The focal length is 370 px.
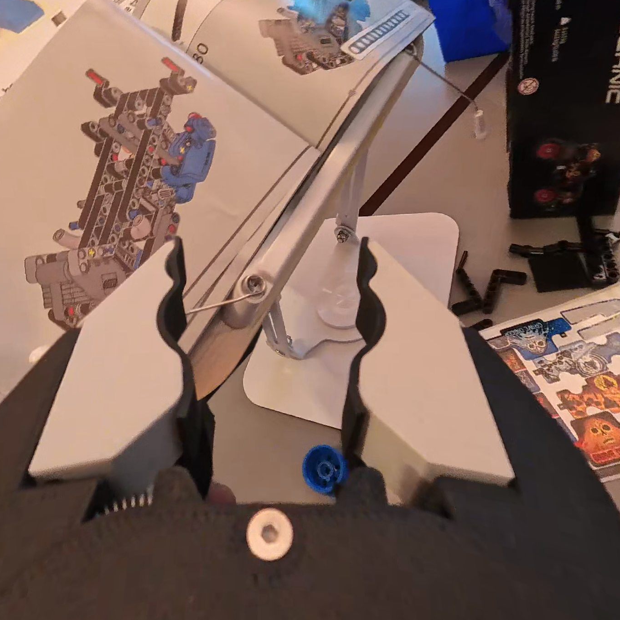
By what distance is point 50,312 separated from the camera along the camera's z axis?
0.140 metres

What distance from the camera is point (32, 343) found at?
137 mm

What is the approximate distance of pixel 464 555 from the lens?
5.3 cm

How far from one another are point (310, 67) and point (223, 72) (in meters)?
0.045

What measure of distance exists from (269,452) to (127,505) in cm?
25.8

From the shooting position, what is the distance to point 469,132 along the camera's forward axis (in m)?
0.425

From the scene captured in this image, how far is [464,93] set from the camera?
1.521ft

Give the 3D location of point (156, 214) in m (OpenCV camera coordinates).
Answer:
(-0.069, -0.043, 0.152)

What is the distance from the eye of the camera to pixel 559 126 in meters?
0.262

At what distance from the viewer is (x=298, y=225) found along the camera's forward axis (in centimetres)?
17.2

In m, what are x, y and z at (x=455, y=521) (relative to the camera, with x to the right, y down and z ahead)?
(0.020, 0.030, 0.059)

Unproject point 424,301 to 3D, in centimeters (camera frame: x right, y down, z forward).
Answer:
(2.9, -0.3, 10.2)

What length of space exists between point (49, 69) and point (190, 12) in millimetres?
79

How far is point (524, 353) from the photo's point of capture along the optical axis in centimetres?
27.9

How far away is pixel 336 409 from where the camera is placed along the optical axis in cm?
30.6
